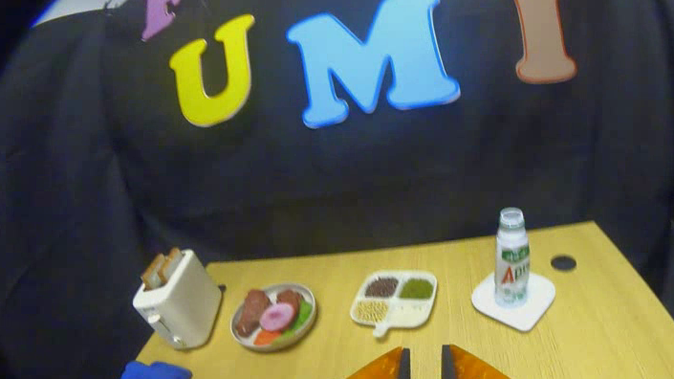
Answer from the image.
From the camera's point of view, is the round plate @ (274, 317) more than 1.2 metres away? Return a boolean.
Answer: False
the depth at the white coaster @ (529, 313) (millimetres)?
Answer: 393 millimetres
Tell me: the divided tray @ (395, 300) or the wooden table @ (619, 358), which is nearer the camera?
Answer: The wooden table
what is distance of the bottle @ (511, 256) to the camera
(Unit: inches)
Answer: 15.3 inches
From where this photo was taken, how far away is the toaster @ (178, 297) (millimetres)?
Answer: 526 millimetres
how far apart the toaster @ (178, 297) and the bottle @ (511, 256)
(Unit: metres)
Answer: 0.618 metres
